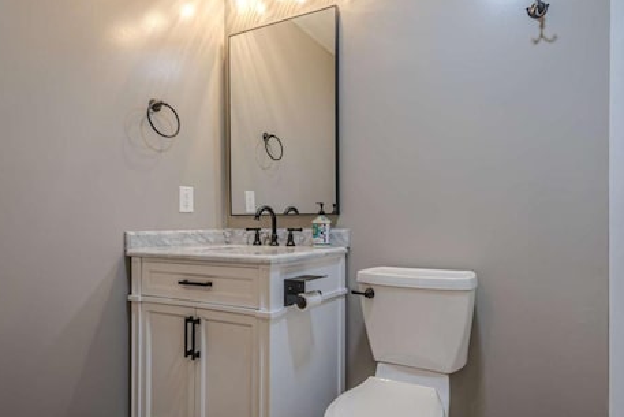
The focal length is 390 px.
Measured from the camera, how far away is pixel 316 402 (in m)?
1.54

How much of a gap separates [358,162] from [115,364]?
4.30 ft

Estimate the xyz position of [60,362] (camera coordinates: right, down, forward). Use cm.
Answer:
(-89, 56, 148)

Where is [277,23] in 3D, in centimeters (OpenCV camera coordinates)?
(-16, -91, 197)

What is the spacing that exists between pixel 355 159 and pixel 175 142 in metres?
0.85

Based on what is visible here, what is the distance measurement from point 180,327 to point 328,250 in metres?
0.64

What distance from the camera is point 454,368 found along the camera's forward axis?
4.29 ft

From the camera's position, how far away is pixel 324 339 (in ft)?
5.23

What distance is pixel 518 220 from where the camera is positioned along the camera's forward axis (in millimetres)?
1364

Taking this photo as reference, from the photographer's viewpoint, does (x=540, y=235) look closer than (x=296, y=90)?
Yes

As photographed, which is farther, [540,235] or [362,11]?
[362,11]

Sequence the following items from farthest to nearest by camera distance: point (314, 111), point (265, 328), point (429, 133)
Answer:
1. point (314, 111)
2. point (429, 133)
3. point (265, 328)

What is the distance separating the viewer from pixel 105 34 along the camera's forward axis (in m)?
1.65

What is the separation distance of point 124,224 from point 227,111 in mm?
810

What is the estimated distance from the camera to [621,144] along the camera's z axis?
3.94 feet

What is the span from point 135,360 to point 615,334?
1.81 metres

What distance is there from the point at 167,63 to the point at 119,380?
1.39 m

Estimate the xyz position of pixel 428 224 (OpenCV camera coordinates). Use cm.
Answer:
(48, 7, 154)

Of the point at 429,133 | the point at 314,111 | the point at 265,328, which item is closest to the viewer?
the point at 265,328

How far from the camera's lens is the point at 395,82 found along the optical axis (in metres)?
1.64

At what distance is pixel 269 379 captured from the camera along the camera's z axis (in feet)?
4.24

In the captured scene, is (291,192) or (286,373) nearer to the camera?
(286,373)

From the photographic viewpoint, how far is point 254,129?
6.72 feet
